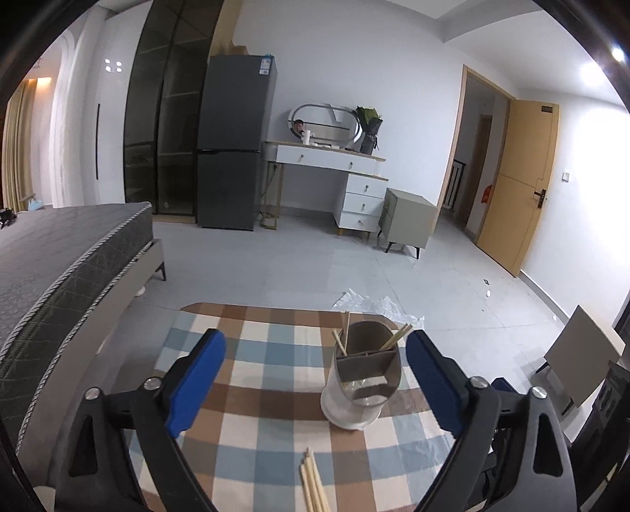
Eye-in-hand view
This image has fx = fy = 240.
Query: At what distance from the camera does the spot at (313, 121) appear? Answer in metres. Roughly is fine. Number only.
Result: 1.9
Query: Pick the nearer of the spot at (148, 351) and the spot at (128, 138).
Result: spot at (148, 351)
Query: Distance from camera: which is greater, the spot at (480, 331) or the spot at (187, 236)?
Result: spot at (187, 236)
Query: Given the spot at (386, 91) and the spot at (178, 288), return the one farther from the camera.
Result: spot at (386, 91)
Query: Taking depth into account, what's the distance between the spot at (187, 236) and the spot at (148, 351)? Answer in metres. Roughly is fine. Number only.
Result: 1.1
